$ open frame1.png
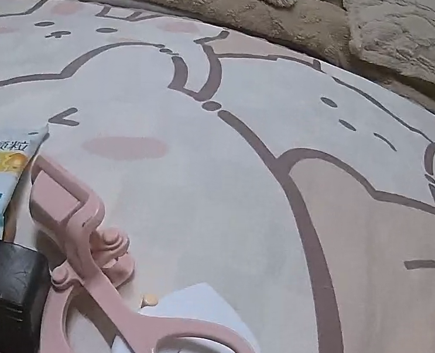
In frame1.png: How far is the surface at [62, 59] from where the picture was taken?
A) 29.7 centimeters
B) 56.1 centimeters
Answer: A
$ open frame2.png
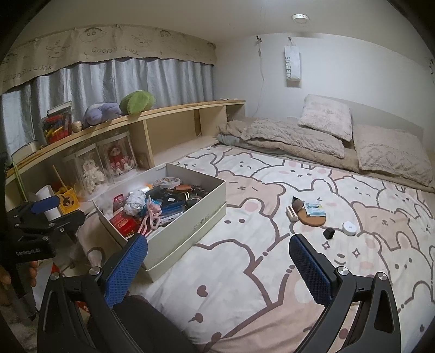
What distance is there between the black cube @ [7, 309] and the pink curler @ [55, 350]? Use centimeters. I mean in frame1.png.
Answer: 2.1 centimeters
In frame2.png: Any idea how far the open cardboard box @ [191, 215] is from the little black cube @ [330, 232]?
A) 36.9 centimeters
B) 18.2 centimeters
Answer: A
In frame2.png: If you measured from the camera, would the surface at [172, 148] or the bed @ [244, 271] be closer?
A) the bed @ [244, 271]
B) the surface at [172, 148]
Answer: A
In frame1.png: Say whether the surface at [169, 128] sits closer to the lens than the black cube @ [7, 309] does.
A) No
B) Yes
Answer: A
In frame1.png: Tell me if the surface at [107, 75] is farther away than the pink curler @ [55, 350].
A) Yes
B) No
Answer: A
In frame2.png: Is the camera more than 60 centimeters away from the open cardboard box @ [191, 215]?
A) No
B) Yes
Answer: A
